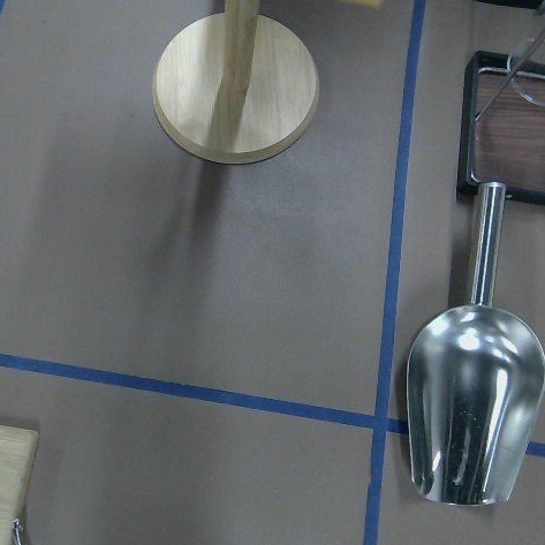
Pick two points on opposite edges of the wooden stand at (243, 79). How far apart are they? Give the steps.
Physical size ~ 15.0 cm
Edges: (179, 144), (291, 32)
Size in pixels = sqrt((291 - 179)**2 + (144 - 32)**2) = 158 px
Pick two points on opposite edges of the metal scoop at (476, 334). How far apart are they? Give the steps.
Physical size ~ 20.5 cm
Edges: (476, 224), (476, 504)
Size in pixels = 504 - 224 = 280 px
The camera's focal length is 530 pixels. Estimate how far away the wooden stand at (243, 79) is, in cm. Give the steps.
Distance from the camera = focal length * physical size / size in pixels = 530 * 15.0 / 158 = 50.3 cm
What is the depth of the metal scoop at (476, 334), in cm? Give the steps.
Distance from the camera = focal length * physical size / size in pixels = 530 * 20.5 / 280 = 38.8 cm
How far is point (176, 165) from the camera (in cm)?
47.4
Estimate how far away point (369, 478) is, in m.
0.403
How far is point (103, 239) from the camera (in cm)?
45.8
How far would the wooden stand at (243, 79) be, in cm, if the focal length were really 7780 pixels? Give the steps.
Distance from the camera = focal length * physical size / size in pixels = 7780 * 15.0 / 158 = 738.6 cm
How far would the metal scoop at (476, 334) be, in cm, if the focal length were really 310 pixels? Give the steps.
Distance from the camera = focal length * physical size / size in pixels = 310 * 20.5 / 280 = 22.7 cm
